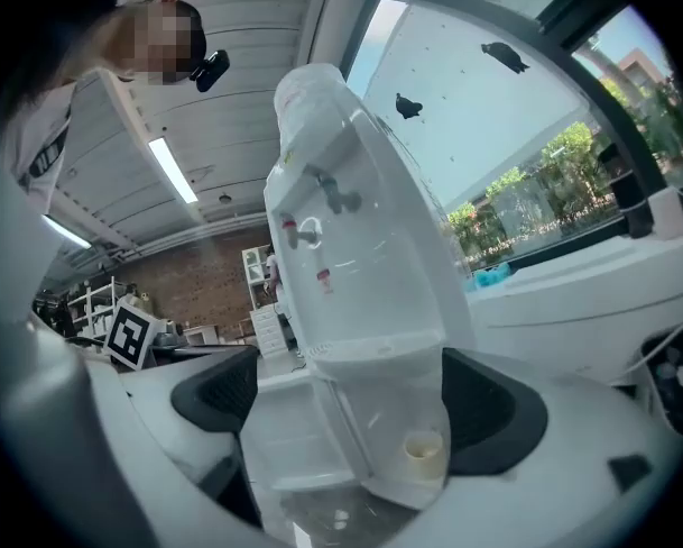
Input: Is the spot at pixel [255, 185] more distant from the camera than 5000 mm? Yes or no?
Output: No.
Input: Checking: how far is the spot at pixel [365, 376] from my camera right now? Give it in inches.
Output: 8.2
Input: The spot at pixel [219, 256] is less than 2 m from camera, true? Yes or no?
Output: No.
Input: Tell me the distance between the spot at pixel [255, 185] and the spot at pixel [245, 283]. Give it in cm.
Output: 194.4
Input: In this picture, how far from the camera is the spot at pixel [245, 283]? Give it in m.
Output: 3.206
